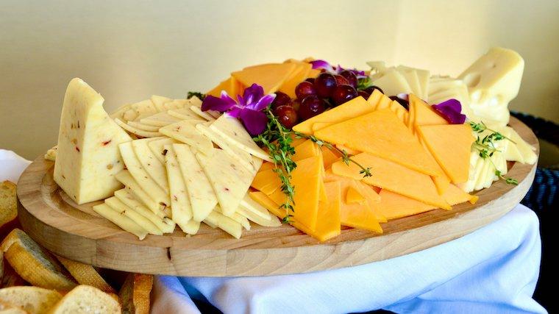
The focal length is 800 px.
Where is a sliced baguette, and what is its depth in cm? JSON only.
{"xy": [86, 274], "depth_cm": 64.5}
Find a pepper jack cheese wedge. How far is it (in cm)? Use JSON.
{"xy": [87, 145], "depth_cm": 66.3}
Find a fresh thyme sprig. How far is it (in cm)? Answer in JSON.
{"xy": [285, 153], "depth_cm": 69.7}
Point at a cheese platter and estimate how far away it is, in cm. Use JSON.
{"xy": [282, 170], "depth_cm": 70.2}
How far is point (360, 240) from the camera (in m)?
0.66
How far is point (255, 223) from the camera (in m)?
0.68
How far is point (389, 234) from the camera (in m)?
0.68
